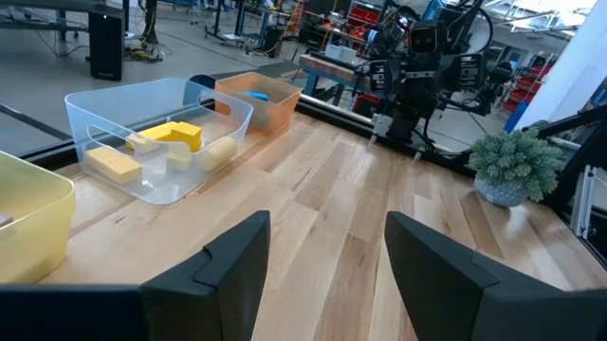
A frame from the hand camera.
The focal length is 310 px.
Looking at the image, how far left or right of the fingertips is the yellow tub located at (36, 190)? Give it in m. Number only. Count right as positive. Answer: -0.218
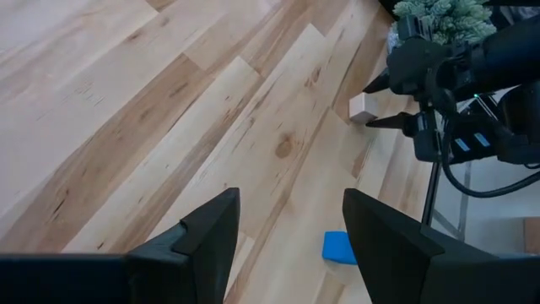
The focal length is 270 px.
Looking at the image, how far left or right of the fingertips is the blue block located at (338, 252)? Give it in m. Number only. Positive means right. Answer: +0.061
